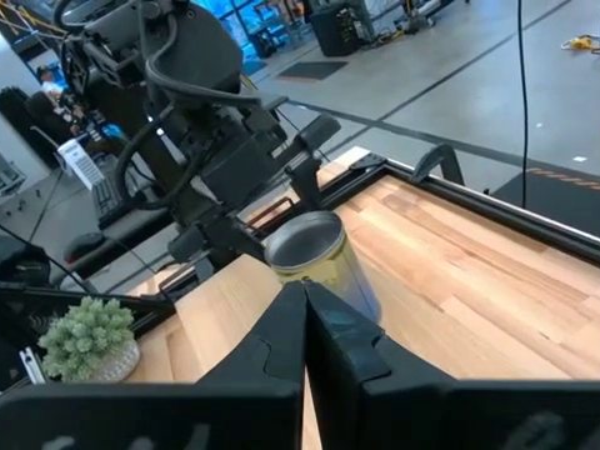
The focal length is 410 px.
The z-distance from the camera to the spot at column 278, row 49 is 5.49 m.
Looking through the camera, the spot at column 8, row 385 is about 1.39 m away.
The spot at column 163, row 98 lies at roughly 0.29 m from the camera.
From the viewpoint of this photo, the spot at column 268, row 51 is 5.43 m away.
